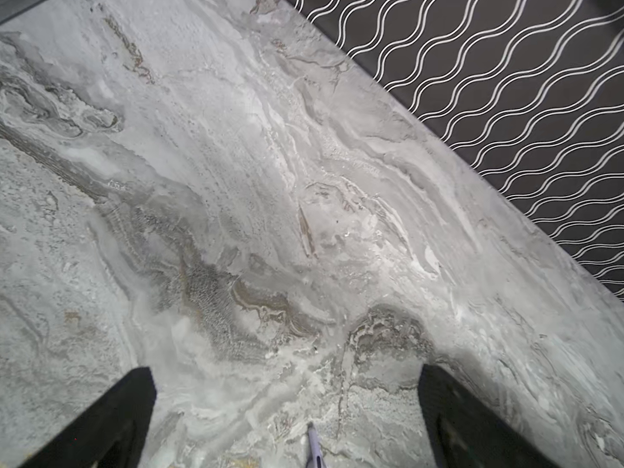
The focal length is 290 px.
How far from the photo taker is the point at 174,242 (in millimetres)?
218

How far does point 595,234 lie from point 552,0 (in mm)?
454

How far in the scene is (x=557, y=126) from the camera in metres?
0.483

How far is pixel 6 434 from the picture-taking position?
0.471ft

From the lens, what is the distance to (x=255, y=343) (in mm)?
229

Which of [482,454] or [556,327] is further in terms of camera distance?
[556,327]

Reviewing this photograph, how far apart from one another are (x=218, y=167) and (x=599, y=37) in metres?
0.504

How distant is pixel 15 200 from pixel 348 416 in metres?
0.290

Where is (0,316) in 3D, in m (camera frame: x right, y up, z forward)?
(-0.180, -0.045, 0.154)

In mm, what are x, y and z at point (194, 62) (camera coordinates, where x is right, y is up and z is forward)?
(-122, 165, 280)

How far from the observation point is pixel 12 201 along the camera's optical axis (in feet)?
0.558

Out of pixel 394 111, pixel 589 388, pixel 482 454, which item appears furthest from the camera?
pixel 589 388

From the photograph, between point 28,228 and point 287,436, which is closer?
point 28,228

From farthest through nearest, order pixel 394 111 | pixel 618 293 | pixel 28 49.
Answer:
pixel 618 293, pixel 394 111, pixel 28 49

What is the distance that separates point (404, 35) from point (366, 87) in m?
0.092

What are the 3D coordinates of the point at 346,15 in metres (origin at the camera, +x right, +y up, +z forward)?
(0.051, 0.310, 0.428)

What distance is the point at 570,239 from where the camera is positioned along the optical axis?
64.8 cm

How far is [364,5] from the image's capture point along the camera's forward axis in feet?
1.359

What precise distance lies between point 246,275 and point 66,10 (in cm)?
26.6

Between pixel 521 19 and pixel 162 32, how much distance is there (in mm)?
449

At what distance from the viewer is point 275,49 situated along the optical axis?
0.351 metres

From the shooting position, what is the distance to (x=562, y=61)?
0.416 m

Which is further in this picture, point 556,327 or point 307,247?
point 556,327
